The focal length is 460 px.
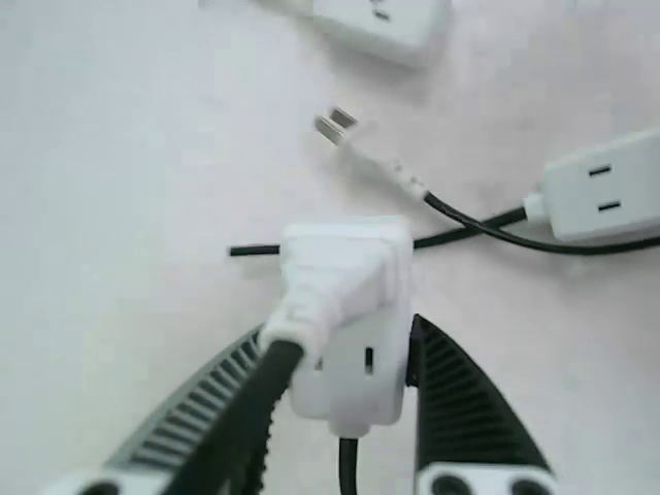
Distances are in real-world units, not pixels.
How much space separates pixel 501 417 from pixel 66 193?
265mm

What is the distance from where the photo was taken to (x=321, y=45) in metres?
0.213

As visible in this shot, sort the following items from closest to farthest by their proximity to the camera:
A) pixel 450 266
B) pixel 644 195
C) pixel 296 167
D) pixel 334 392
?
pixel 334 392 < pixel 644 195 < pixel 450 266 < pixel 296 167

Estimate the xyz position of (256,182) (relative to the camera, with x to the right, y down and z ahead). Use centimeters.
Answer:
(-3.7, -3.2, 22.7)

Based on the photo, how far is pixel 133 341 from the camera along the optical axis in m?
0.254

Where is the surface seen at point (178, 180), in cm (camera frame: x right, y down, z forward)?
(-7.9, -3.5, 24.3)

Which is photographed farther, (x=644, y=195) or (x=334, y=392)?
(x=644, y=195)

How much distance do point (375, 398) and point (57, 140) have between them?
24.9 cm

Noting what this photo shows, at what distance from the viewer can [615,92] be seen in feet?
0.569

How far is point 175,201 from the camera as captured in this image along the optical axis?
0.244 meters

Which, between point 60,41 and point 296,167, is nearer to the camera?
point 296,167

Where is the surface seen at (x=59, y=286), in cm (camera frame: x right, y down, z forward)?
(-15.9, 2.3, 27.3)

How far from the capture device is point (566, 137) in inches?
7.07

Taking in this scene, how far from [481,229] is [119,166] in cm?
19.3

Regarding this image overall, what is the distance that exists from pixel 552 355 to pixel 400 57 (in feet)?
0.432

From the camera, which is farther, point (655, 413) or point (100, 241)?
point (100, 241)

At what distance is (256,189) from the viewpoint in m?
0.227

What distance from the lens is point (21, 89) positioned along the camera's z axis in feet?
0.924

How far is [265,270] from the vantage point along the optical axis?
0.742 ft

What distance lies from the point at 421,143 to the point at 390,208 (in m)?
0.030

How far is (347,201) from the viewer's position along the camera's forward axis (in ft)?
0.693

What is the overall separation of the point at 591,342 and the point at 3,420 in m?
0.331

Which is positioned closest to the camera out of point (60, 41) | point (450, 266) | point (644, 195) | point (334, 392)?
point (334, 392)
